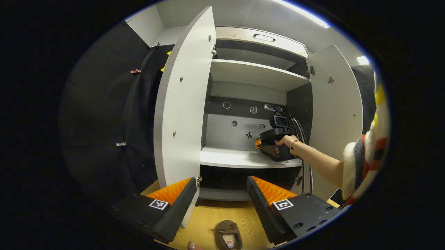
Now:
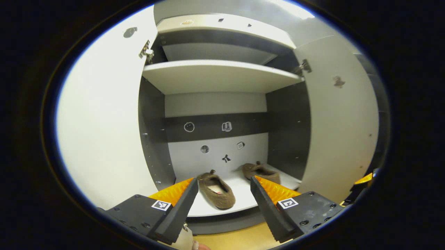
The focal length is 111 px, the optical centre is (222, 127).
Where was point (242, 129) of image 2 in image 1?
[265, 114]
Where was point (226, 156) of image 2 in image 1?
[249, 133]
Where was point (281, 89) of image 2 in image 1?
[297, 88]
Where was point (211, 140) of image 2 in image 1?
[240, 117]
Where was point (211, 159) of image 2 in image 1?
[237, 133]
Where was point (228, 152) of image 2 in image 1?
[251, 130]
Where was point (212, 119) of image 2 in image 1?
[244, 103]
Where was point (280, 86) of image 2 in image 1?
[296, 86]
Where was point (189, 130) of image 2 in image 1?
[226, 107]
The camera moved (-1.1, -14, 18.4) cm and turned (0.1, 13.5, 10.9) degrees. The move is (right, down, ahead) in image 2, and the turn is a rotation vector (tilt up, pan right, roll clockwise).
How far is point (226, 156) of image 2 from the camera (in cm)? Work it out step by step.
Same point in image 1: (249, 133)
Lens distortion: too large to triangulate
Depth by eye ≈ 53.3 cm
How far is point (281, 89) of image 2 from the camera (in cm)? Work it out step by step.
Same point in image 1: (297, 88)
Lens distortion: too large to triangulate
Depth by eye ≈ 43.0 cm
